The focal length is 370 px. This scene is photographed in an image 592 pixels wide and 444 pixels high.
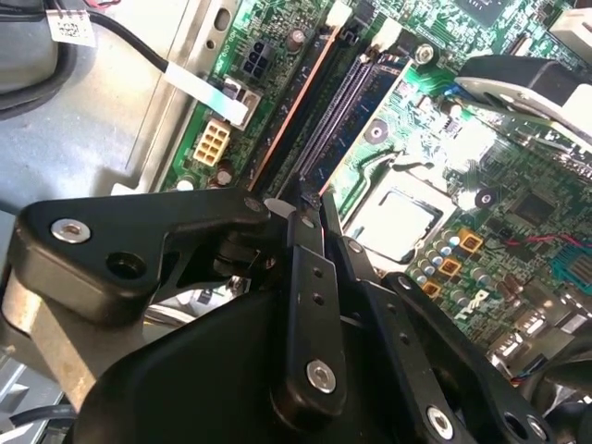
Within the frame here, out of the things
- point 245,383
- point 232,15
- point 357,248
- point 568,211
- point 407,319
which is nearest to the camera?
point 245,383

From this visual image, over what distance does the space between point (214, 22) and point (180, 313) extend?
0.162 metres

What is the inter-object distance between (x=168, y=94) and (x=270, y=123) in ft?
0.185

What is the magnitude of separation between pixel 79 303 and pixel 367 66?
138mm

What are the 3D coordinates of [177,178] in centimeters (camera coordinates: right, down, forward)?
(-5.8, -2.1, 18.0)

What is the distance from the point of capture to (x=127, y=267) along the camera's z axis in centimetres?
7.3

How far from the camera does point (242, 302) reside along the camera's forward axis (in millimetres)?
83

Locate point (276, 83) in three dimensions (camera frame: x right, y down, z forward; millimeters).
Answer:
(-8, -60, 160)

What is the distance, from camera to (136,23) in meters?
0.165

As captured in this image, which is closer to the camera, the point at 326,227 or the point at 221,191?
the point at 221,191

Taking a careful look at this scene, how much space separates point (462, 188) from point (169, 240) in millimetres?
164

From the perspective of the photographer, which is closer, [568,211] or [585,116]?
[585,116]

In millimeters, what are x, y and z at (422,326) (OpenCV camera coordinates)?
(36, 29, 102)

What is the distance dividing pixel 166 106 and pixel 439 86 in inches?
5.21

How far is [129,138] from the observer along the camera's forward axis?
0.187 m

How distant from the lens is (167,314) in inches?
8.78

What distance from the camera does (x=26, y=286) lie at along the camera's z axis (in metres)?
0.069

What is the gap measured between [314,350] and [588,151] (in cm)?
11.2

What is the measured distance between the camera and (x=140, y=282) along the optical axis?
0.227 feet

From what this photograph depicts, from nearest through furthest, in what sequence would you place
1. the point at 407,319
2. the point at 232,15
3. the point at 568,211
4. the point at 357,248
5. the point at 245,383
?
the point at 245,383 < the point at 407,319 < the point at 357,248 < the point at 232,15 < the point at 568,211

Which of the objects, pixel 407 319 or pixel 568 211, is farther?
pixel 568 211

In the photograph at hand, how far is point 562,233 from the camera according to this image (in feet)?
0.707

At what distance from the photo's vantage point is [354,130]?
0.519 feet
